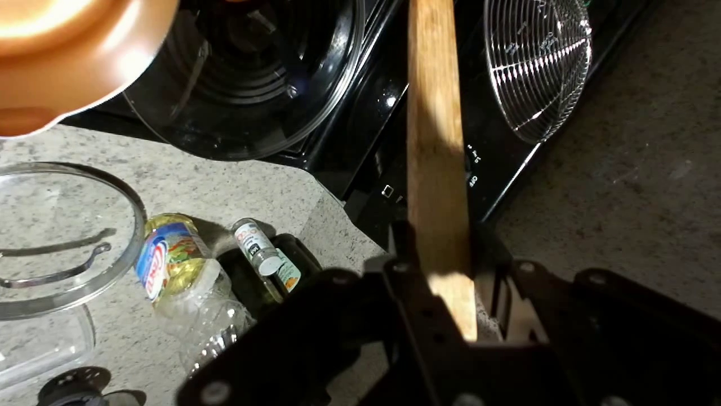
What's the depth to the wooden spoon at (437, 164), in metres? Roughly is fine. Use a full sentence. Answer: Seen from the camera, the wooden spoon at (437, 164) lies at a depth of 0.17 metres.
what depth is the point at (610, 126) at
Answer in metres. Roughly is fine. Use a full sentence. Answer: The z-distance from the camera to the point at (610, 126) is 0.49 metres.
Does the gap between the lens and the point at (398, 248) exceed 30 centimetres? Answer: Nope.
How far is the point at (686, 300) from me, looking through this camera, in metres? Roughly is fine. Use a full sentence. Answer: In this image, the depth of the point at (686, 300) is roughly 0.43 metres.
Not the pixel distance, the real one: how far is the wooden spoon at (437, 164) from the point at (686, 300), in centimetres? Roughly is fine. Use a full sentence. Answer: A string stretched from the wooden spoon at (437, 164) to the point at (686, 300) would measure 42 centimetres.
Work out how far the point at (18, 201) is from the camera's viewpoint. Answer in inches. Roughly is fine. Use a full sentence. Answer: From the viewpoint of this photo, the point at (18, 201) is 19 inches away.
